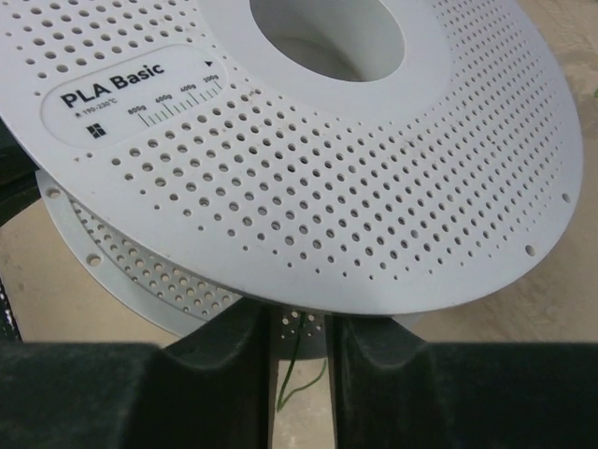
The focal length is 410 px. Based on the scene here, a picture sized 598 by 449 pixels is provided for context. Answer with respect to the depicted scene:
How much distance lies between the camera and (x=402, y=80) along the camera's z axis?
125 millimetres

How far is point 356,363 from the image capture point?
0.076m

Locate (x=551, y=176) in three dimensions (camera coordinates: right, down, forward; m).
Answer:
(0.080, -0.015, 0.126)

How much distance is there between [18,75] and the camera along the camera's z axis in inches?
3.54

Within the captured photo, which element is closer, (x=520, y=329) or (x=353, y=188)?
(x=353, y=188)

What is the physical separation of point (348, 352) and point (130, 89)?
78 millimetres

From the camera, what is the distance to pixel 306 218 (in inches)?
3.72

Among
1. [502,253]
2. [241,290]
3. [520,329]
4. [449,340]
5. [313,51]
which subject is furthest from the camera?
[449,340]

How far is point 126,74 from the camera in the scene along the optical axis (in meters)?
0.098

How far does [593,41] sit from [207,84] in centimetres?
34.3

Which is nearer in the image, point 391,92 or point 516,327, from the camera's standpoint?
point 391,92

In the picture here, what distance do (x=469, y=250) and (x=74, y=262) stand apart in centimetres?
38.2

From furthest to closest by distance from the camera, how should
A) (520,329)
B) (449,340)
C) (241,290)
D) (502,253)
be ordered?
1. (449,340)
2. (520,329)
3. (502,253)
4. (241,290)

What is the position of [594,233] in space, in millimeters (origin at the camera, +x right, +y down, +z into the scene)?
(213, 6, 286)

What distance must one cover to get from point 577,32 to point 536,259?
30.3 cm

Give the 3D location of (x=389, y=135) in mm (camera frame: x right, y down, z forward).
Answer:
(25, -25, 113)

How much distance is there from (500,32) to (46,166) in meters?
0.158

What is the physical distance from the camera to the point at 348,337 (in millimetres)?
87

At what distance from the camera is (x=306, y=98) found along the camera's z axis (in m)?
0.111

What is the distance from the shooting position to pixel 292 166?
100 mm

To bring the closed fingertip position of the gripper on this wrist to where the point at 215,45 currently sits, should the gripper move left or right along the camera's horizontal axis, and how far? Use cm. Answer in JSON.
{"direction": "left", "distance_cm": 2.4}

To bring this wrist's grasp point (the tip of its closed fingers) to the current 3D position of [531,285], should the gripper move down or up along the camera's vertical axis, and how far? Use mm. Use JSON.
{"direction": "down", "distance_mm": 27}

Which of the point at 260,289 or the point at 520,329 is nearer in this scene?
the point at 260,289

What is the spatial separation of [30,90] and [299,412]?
29.0 centimetres

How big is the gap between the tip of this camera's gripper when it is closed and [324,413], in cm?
20.4

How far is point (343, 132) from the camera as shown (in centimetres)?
10.9

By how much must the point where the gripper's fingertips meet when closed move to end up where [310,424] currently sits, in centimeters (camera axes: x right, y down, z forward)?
(0.8, 13.6, 15.9)
